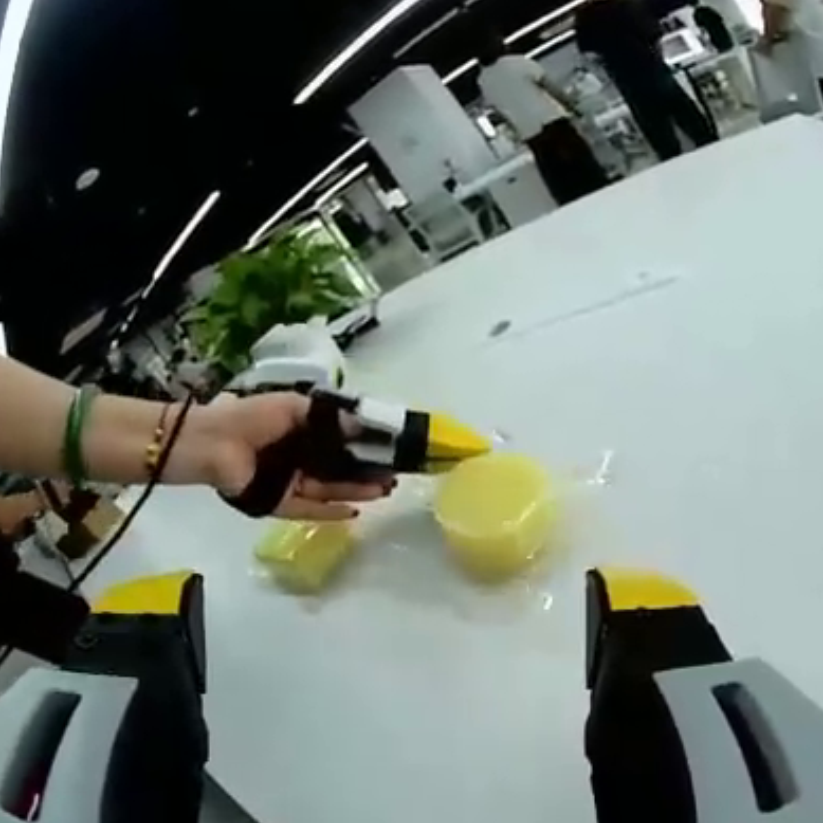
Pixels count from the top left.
If a crop box centered on the potted plant seen at 290,282 were slid until it was centered on the yellow silicone block seen at 498,500, would it slide right or left? Right.
Which way does the potted plant seen at 290,282 slide in the picture if it's pulled toward the yellow silicone block seen at 498,500, right or left? Right.
